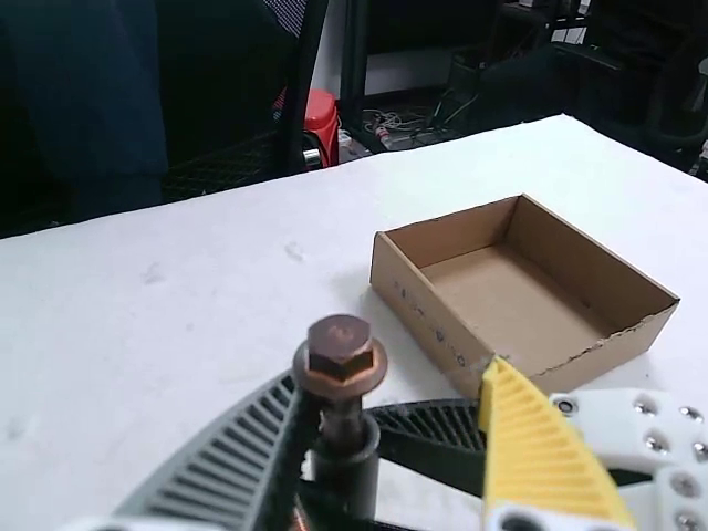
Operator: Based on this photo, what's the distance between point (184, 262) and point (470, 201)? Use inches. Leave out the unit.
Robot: 13.8
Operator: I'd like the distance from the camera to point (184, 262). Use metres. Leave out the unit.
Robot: 0.506
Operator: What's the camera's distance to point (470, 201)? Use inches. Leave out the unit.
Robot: 24.7
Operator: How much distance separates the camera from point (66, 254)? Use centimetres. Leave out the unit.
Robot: 51.0
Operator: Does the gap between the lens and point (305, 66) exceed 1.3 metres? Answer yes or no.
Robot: No
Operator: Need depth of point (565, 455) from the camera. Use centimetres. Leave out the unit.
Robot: 9.0
